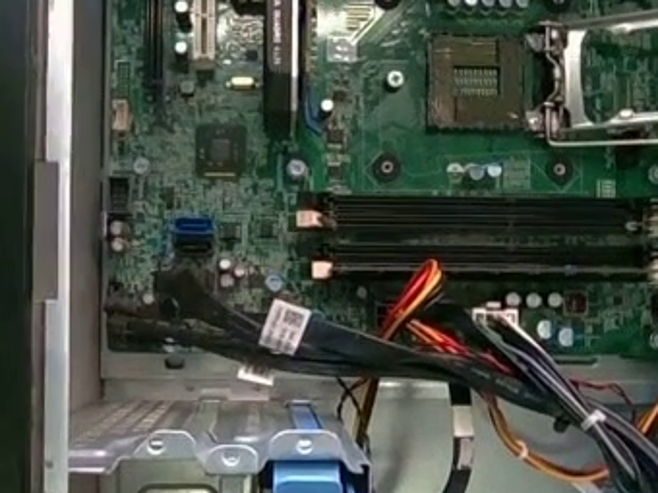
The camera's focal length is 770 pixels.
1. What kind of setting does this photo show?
The inside of an open desktop computer case
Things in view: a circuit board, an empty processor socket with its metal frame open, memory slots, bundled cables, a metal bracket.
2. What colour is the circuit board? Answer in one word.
Green
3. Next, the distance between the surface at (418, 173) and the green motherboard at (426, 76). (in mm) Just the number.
42
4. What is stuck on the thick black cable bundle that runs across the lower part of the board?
A white label with a printed code is stuck on the black cable bundle.
